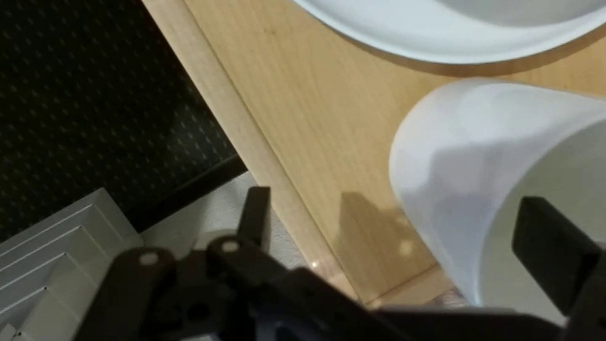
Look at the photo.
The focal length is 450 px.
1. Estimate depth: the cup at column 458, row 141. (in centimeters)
About 17.5 centimetres.
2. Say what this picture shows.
A black gripper reaches toward a white cup lying on its side near the corner of a light wooden surface, with part of a white dish at the top and a dark speckled panel and pale stepped shapes off to the left.
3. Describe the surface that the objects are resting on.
It is a light-coloured wooden surface with an edge strip along its side.
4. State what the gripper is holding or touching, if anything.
The black gripper doesn't appear to be holding anything, though one of its fingers is in front of or inside the opening of a white cup.
